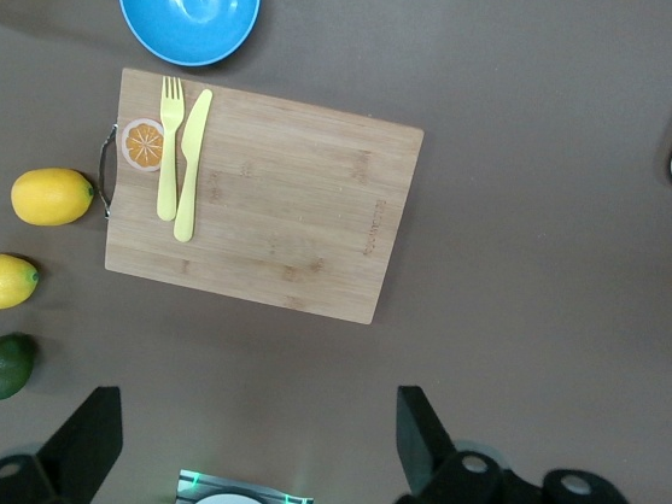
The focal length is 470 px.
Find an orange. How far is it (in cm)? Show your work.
Position in the image: (142, 136)
Edges: (142, 119), (142, 169)
Size in pixels = 169 − 119 = 50 px
Real size ≈ 5.4 cm
Depth = focal length × real size / size in pixels = 470 × 5.4 / 50 = 50.8 cm
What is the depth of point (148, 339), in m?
0.59
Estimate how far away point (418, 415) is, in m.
0.13
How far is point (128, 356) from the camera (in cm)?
60.3
